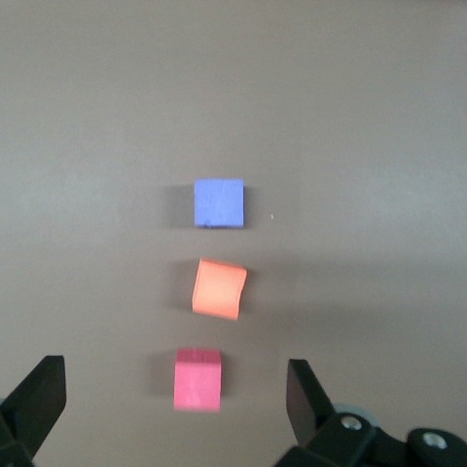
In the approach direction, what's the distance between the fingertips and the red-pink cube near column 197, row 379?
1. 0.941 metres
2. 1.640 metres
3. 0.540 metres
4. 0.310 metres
4

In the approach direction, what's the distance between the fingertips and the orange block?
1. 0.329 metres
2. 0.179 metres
1

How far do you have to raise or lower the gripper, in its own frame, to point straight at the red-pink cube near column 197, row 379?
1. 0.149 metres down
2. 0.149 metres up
1

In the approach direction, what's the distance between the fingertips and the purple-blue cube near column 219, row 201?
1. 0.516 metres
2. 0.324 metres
2

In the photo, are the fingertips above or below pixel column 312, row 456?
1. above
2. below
1

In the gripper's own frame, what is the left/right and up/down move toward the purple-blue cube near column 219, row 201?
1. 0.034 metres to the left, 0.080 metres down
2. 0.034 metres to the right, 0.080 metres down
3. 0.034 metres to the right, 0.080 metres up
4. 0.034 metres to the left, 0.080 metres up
3

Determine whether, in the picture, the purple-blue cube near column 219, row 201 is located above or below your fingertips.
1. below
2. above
2

